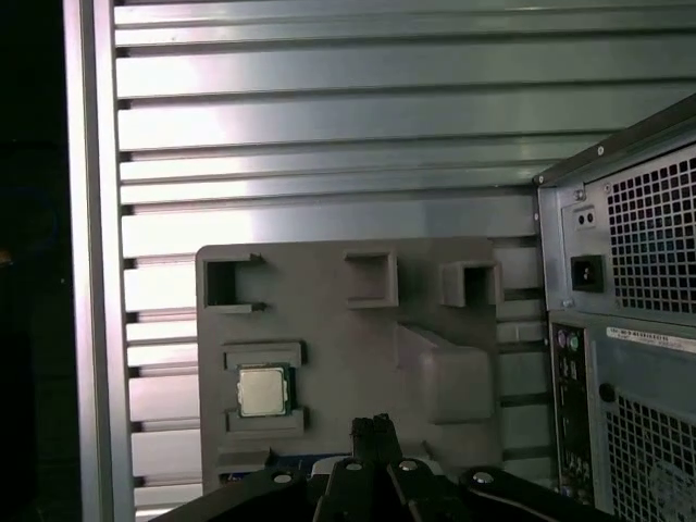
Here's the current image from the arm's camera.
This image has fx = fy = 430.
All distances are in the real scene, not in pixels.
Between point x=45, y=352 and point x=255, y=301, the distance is 113 cm.
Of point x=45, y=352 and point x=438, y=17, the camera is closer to point x=438, y=17.
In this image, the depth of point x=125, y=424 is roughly 31 cm.
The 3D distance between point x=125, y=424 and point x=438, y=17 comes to 39 cm.
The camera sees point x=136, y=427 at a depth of 31 cm.
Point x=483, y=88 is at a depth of 33 cm.
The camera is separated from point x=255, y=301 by 31 cm.
